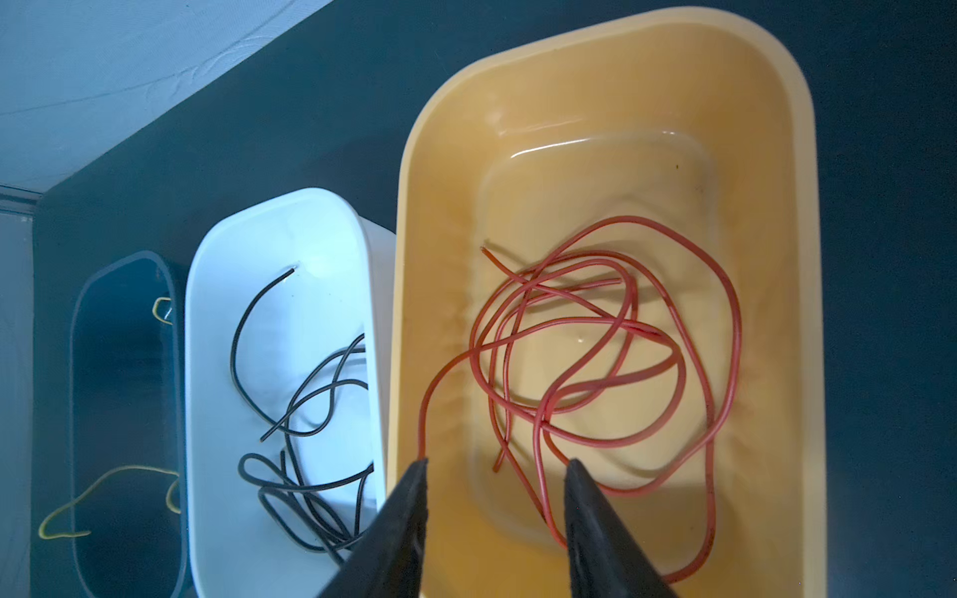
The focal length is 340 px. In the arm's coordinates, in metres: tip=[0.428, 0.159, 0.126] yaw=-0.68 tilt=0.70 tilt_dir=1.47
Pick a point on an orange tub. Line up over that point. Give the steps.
Orange tub: pixel (435, 232)
Where the gripper would land: (569, 401)
Offset right in the image ~ -0.060 m
Offset up in the image ~ 0.087 m
Image right, in the arm's axes = (cos(yaw), sin(yaw)) = (cos(-0.68), sin(-0.68)) = (0.778, -0.629)
Image up, in the arm's axes = (-sin(yaw), cos(yaw)) = (0.629, 0.778)
Move = offset right * image right + offset up * image up = -0.060 * (0.778, -0.629) + 0.087 * (0.629, 0.778) = (0.008, 0.105) m
Goal = tip + move = (0.428, 0.159) + (0.008, 0.105) = (0.436, 0.264) m
Distance to move = sqrt(0.008**2 + 0.105**2) = 0.105 m
Already lined up (within 0.02 m)? 0.105 >= 0.02, so no
